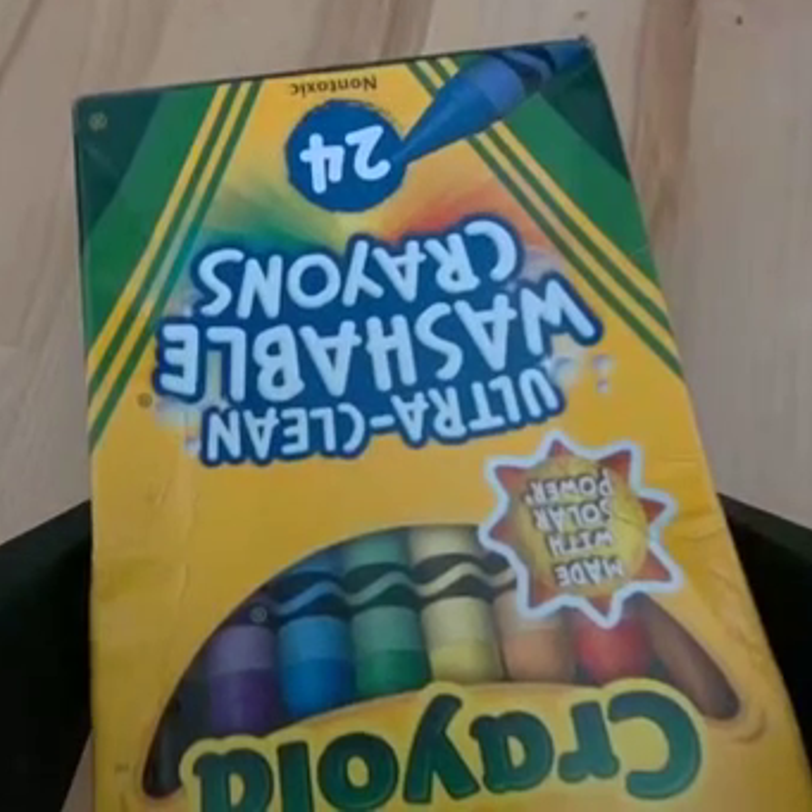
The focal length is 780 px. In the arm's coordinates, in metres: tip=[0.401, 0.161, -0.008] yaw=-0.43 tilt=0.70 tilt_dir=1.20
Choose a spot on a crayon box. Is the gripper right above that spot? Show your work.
Crayon box: at (429, 622)
Spot straight below the gripper: (406, 517)
Gap right in the image: about 0.000 m
Gap up in the image: about -0.015 m
Image right, in the arm's axes = (cos(yaw), sin(yaw)) = (cos(-0.43), sin(-0.43)) = (0.909, -0.417)
Image up, in the arm's axes = (-sin(yaw), cos(yaw)) = (0.417, 0.909)
Move = gap right * image right + gap up * image up = 0.000 * (0.909, -0.417) + (-0.015) * (0.417, 0.909) = (-0.006, -0.014) m
Goal = tip + move = (0.401, 0.161) + (-0.006, -0.014) = (0.395, 0.147) m
Distance to move = sqrt((-0.006)^2 + (-0.014)^2) = 0.015 m
Lined up (within 0.02 m)? 0.015 < 0.02, so yes
